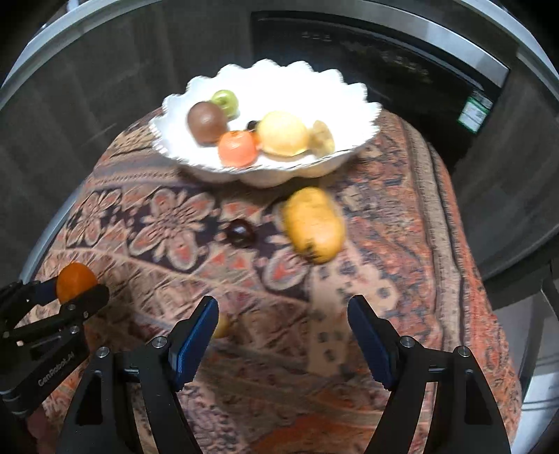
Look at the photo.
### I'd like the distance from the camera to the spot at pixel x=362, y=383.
roughly 13.8 centimeters

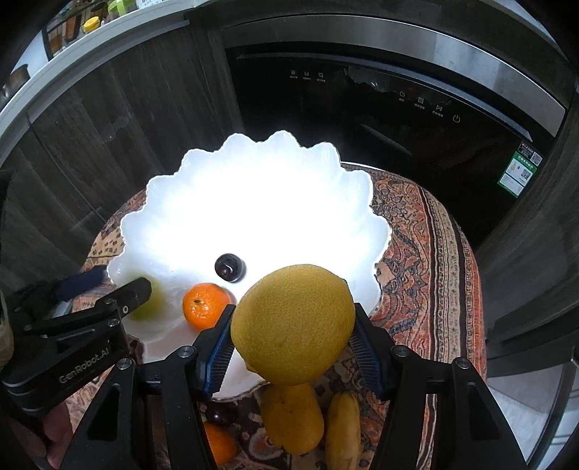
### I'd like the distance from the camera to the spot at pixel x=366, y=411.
roughly 15.1 centimeters

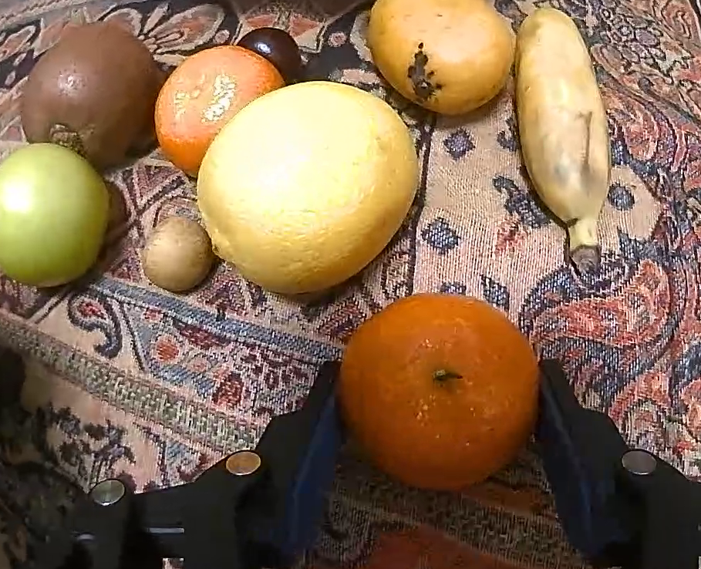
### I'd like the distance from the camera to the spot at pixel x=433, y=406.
roughly 9.2 centimeters

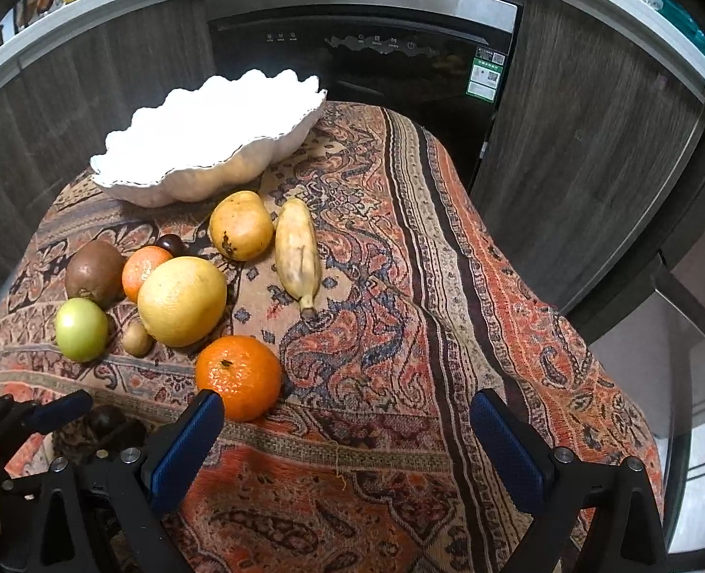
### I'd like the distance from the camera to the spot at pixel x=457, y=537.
roughly 9.8 centimeters

